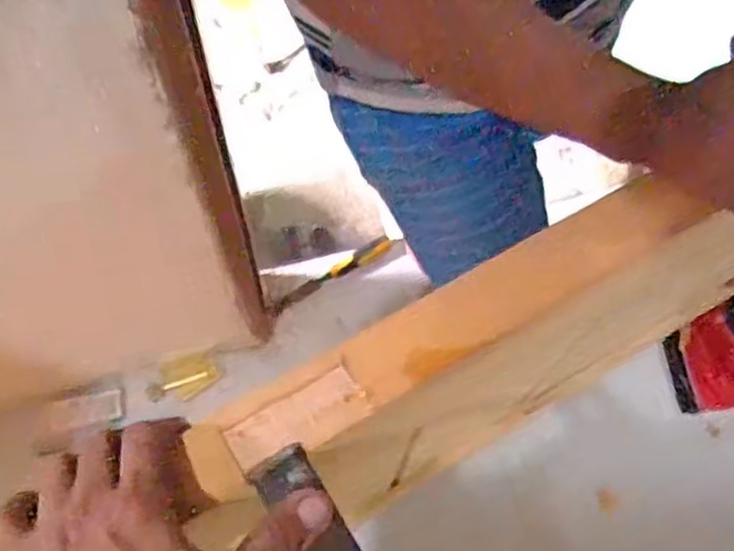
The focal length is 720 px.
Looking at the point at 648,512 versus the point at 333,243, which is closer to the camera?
the point at 648,512

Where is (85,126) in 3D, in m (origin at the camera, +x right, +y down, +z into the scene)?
(-0.439, -0.233, 1.100)

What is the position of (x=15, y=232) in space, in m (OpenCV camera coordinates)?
(-0.544, -0.067, 1.088)

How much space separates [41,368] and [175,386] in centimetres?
21.9

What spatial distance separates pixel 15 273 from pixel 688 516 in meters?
1.127

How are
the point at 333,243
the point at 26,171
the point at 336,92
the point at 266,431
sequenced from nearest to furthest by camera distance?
the point at 266,431
the point at 336,92
the point at 26,171
the point at 333,243

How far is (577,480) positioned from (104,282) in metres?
0.827

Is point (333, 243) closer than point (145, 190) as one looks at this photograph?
No

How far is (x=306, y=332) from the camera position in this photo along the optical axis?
128.1 centimetres

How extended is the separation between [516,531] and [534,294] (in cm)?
82.6

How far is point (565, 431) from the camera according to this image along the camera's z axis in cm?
114.4

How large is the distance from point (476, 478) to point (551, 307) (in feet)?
2.596

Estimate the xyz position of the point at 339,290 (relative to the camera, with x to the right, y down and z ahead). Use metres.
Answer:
(-0.050, 0.027, 1.280)

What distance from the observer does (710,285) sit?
1152 mm

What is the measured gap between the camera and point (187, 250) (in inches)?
47.45

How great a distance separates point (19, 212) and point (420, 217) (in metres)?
0.713

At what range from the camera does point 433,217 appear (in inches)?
26.55

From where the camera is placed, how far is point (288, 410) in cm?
39.3

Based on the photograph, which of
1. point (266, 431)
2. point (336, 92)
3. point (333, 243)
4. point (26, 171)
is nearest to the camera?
point (266, 431)

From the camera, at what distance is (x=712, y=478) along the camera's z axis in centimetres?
118.3

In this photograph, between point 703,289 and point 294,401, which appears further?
point 703,289

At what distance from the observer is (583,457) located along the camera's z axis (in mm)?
1150

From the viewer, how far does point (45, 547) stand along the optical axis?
0.336 m
